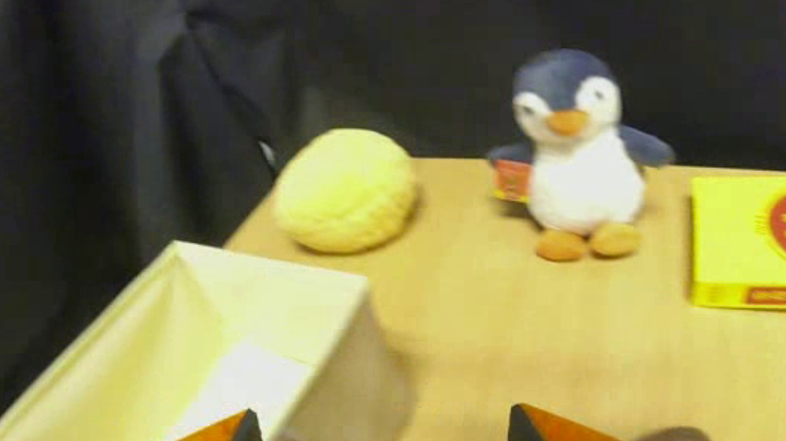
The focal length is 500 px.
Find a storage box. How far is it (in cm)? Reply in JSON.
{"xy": [322, 378], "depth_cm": 25.7}
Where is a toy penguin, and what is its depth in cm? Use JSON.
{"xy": [579, 151], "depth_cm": 43.7}
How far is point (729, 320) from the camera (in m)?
0.35
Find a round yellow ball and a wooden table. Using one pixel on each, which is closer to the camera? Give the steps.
Round yellow ball: pixel (345, 189), depth ≈ 50.6 cm
Wooden table: pixel (549, 363), depth ≈ 38.9 cm
Depths: 38.9 < 50.6
Closer to the camera: wooden table
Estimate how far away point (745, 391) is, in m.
0.30
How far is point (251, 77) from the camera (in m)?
0.92
